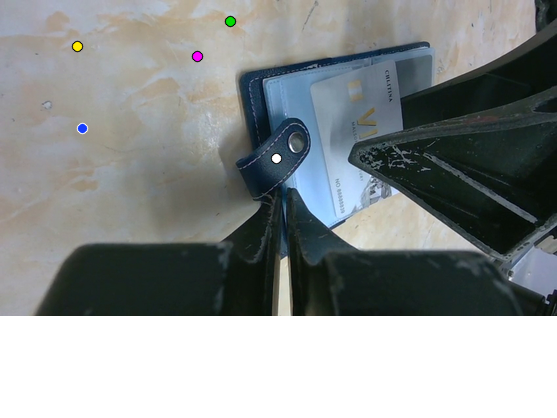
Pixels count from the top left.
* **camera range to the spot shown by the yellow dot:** 0.093 metres
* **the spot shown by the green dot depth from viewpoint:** 0.122 metres
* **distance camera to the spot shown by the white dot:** 0.127 metres
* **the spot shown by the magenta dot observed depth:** 0.117 metres
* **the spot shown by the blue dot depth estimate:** 0.098 metres
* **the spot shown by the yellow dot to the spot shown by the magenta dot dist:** 0.041 metres
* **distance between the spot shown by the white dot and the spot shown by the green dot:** 0.062 metres
